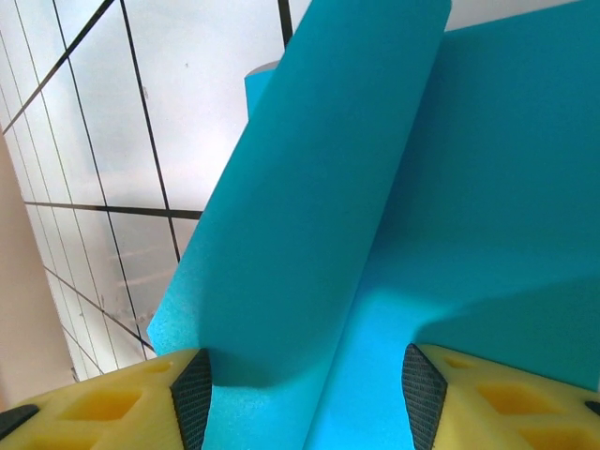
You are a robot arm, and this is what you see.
Pixel 192,281 appears at a camera distance of 8.4 centimeters.
Looking through the camera, the paper located at 441,206 is about 7.9 centimeters away.
The picture puts pixel 262,420 at a depth of 9.5 centimeters.
As far as I can tell, pixel 112,407 is 7.1 centimeters from the camera.
Looking through the camera, pixel 461,268 is about 7.9 centimeters away.
In this photo, of pixel 170,427 and pixel 70,311, the more distant one is pixel 70,311.
In this image, the depth of pixel 77,34 is roughly 21.0 centimeters.
